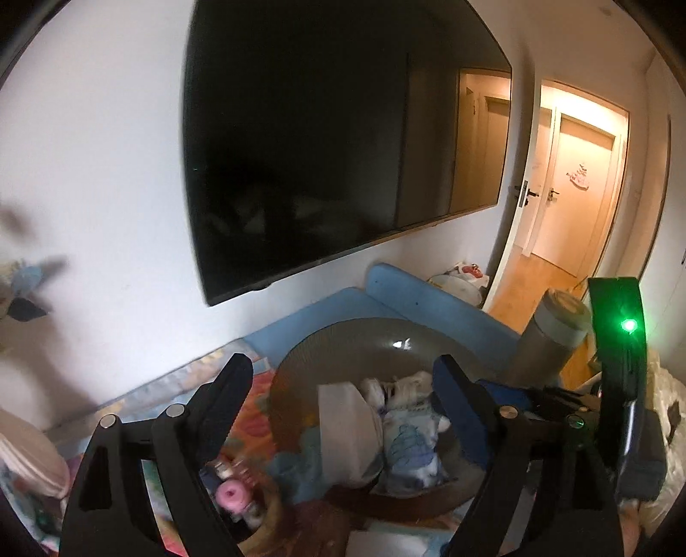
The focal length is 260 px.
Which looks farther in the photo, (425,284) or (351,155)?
(425,284)

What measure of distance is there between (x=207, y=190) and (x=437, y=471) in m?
0.34

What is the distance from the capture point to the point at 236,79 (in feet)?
0.51

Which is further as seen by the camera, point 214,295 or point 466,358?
point 466,358

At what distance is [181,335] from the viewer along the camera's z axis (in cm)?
30.9

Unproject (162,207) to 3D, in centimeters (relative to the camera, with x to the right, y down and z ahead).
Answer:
(-19.2, -8.7, 22.9)

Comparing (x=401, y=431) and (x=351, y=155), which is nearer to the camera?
(x=401, y=431)

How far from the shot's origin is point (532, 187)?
1293 millimetres

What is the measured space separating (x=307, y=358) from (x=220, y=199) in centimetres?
20.8

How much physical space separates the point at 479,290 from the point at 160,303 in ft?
3.66

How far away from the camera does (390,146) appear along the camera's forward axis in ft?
1.04

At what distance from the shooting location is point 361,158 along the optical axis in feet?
0.95

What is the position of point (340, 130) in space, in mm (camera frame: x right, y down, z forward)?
(0, -170, 252)

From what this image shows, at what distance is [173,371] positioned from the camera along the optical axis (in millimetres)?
315

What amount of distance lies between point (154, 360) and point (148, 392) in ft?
0.19

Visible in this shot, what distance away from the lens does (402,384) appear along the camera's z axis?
315 mm

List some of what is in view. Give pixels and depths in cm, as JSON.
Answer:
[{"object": "dark TV", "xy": [322, 150], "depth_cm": 24.9}, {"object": "wide grey ribbed bowl", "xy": [343, 342], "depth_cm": 35.0}, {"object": "white wipes packet", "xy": [347, 423], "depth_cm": 21.5}, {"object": "floral cloth", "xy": [253, 411], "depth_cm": 29.4}]

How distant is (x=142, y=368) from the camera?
10.81 inches
